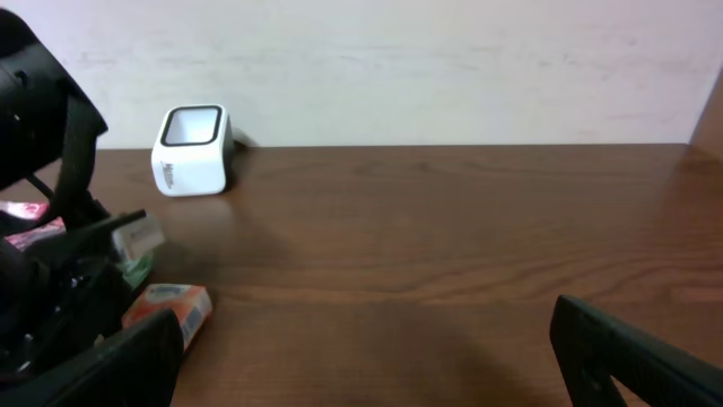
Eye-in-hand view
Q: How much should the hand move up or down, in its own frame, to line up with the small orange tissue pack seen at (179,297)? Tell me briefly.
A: It's 4.7 in down.
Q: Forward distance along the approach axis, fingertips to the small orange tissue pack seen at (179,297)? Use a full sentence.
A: Ignoring sideways offset, the small orange tissue pack seen at (179,297) is ahead of the fingertips along the gripper's axis by 6.3 in.
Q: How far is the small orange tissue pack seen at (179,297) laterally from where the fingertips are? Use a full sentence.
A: Measured sideways from the fingers, the position of the small orange tissue pack seen at (179,297) is 5.7 in to the left.
